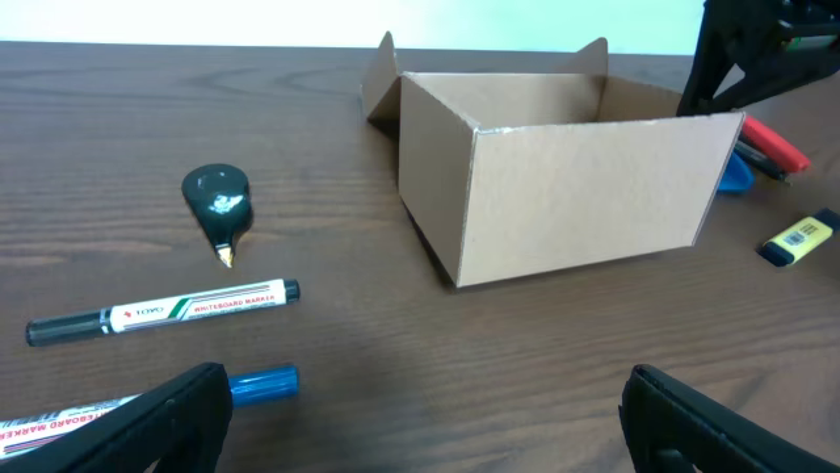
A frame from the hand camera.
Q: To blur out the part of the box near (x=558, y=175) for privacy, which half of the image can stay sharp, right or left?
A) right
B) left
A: B)
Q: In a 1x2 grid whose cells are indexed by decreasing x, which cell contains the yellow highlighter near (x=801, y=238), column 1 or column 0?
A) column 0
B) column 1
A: A)
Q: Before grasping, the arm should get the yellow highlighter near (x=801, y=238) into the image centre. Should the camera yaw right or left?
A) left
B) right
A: B)
